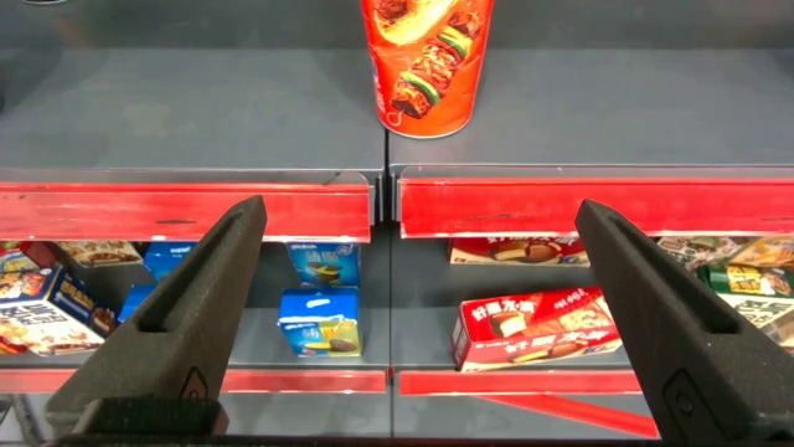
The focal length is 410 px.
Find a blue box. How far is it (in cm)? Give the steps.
Position in the image: (318, 314)
Endpoints: (278, 322), (356, 322)
Size in the image = 356 - 278 = 78 px
Actual size ≈ 8.7 cm
Depth = focal length × actual size / size in the image = 410 × 8.7 / 78 = 45.7 cm
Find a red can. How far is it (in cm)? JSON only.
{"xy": [426, 32], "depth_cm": 20.8}
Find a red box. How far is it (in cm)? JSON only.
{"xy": [516, 329], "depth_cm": 46.3}
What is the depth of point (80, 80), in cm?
31.2
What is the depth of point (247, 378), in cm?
51.7
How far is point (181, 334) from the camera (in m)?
0.075
